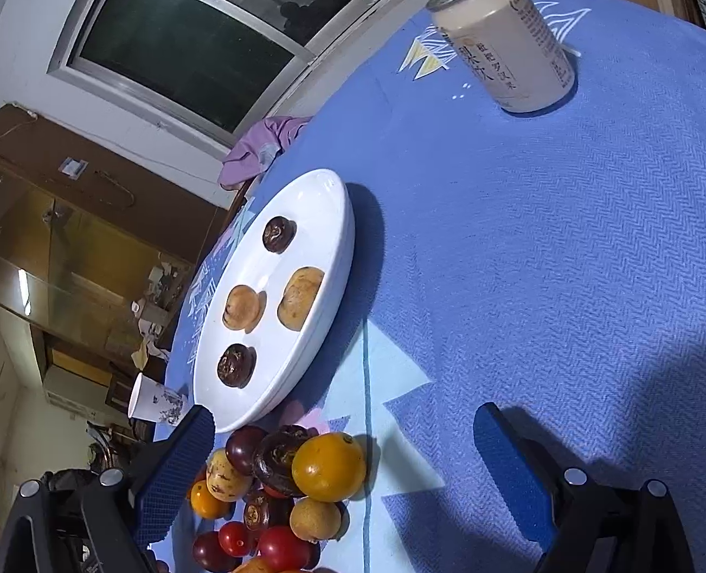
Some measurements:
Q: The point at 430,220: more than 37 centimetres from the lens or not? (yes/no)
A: no
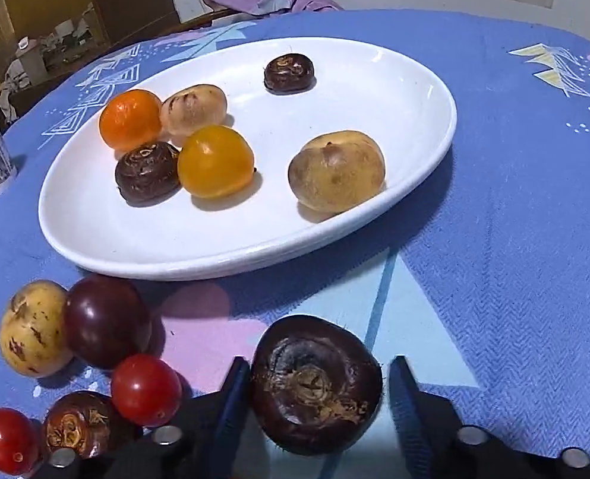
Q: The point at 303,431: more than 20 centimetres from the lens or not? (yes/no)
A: no
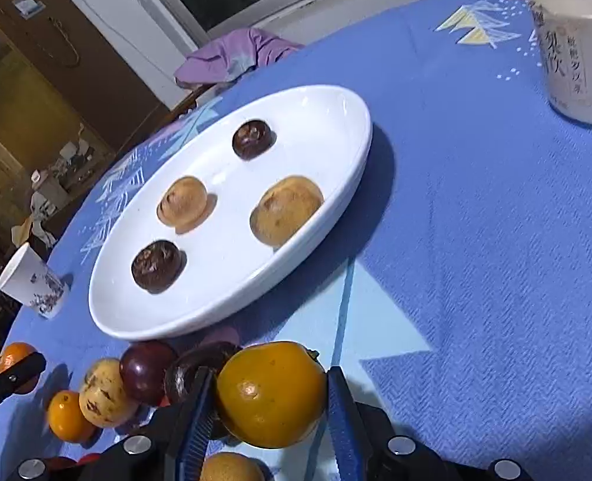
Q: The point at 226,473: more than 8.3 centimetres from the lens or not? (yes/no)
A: yes
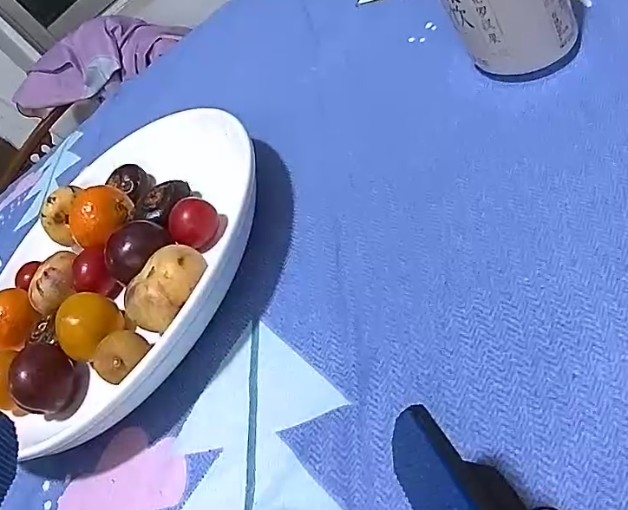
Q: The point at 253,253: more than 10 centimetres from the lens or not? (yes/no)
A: yes
